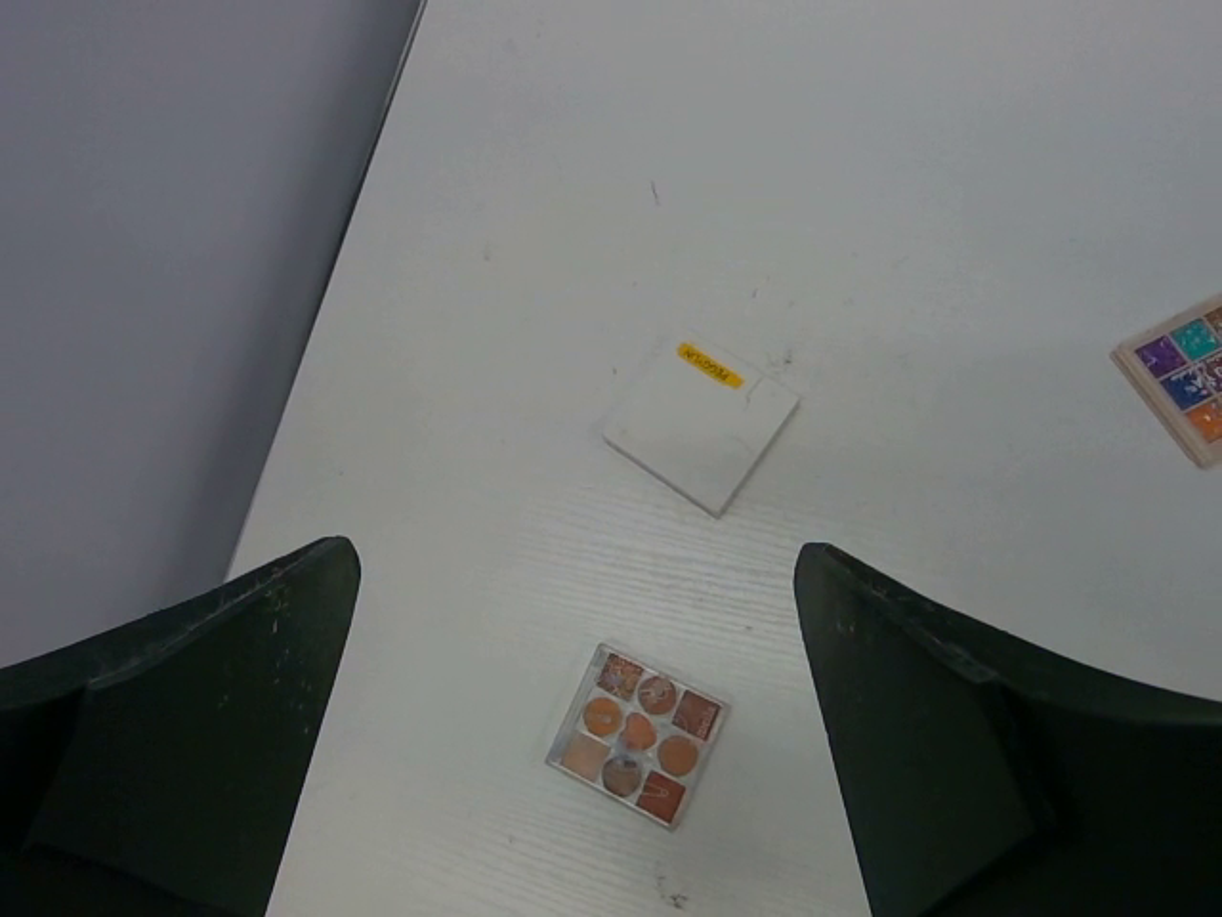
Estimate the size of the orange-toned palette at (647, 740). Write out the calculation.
Physical span ≈ 7.0 cm
Edge pixels: (572, 705), (704, 766)
Span in the image = sqrt((704 - 572)^2 + (766 - 705)^2) = 145 px
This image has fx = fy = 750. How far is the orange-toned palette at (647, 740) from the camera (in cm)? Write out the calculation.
Depth = focal length * physical span / span in the image = 750 * 7.0 / 145 = 36.2 cm
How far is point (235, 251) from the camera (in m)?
0.44
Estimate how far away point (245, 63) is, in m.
0.42
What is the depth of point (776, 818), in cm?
34.7
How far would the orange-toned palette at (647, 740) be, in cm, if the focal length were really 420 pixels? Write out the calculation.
Depth = focal length * physical span / span in the image = 420 * 7.0 / 145 = 20.3 cm
